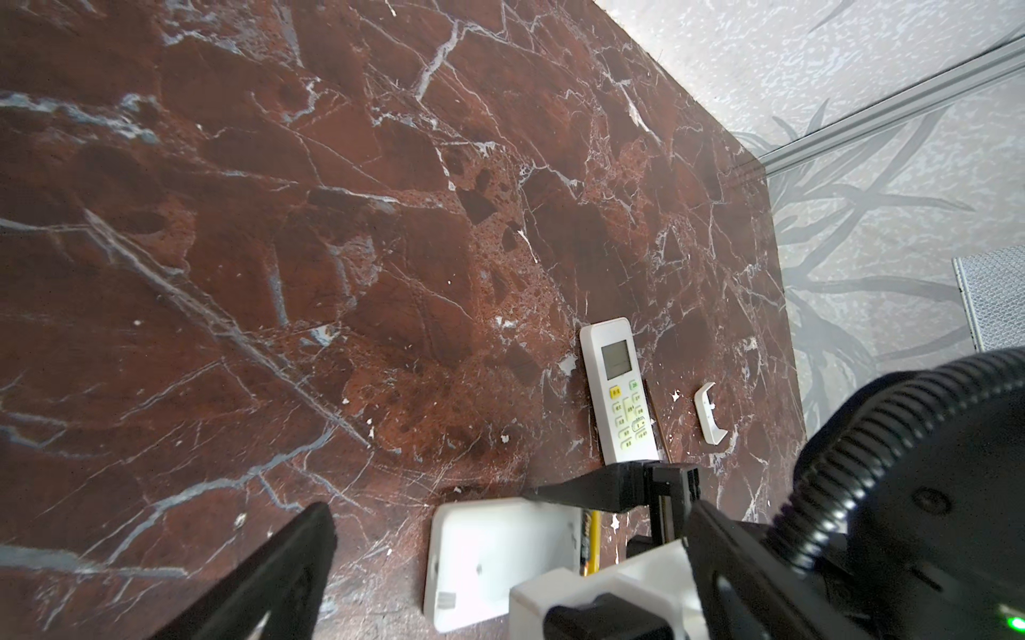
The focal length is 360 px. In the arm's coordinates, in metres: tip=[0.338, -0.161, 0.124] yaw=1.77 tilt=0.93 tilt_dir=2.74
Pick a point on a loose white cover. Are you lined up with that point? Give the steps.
Loose white cover: pixel (502, 555)
Where the gripper would land if it went straight down: (369, 475)
Gap right in the picture ≈ 0.071 m
Gap up in the picture ≈ -0.043 m
Picture right, in the arm's axes = (cos(yaw), sin(yaw)) = (cos(1.77), sin(1.77)) = (-0.198, 0.980)
Picture up, in the arm's axes = (-sin(yaw), cos(yaw)) = (-0.980, -0.198)
Move = gap right × picture right + gap up × picture up = 0.071 × (-0.198, 0.980) + (-0.043) × (-0.980, -0.198) = (0.028, 0.078) m
New position = tip + move = (0.338, -0.161) + (0.028, 0.078) = (0.366, -0.083) m
Distance to move = √(0.028² + 0.078²) = 0.083 m
Lined up (within 0.02 m)? 0.083 ≥ 0.02, so no
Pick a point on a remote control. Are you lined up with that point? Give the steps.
Remote control: pixel (621, 397)
Where the gripper would land if it went straight down: (369, 475)
Gap right in the picture ≈ 0.187 m
Gap up in the picture ≈ 0.041 m
Picture right, in the arm's axes = (cos(yaw), sin(yaw)) = (cos(1.77), sin(1.77)) = (-0.198, 0.980)
Picture up, in the arm's axes = (-sin(yaw), cos(yaw)) = (-0.980, -0.198)
Move = gap right × picture right + gap up × picture up = 0.187 × (-0.198, 0.980) + 0.041 × (-0.980, -0.198) = (-0.077, 0.175) m
New position = tip + move = (0.338, -0.161) + (-0.077, 0.175) = (0.261, 0.014) m
Distance to move = √((-0.077)² + 0.175²) = 0.191 m
Lined up (within 0.02 m)? 0.191 ≥ 0.02, so no
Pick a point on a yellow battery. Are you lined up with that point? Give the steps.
Yellow battery: pixel (594, 543)
Where the gripper would land if it went straight down: (369, 475)
Gap right in the picture ≈ 0.152 m
Gap up in the picture ≈ -0.052 m
Picture right, in the arm's axes = (cos(yaw), sin(yaw)) = (cos(1.77), sin(1.77)) = (-0.198, 0.980)
Picture up, in the arm's axes = (-sin(yaw), cos(yaw)) = (-0.980, -0.198)
Move = gap right × picture right + gap up × picture up = 0.152 × (-0.198, 0.980) + (-0.052) × (-0.980, -0.198) = (0.021, 0.159) m
New position = tip + move = (0.338, -0.161) + (0.021, 0.159) = (0.359, -0.002) m
Distance to move = √(0.021² + 0.159²) = 0.160 m
Lined up (within 0.02 m)? 0.160 ≥ 0.02, so no
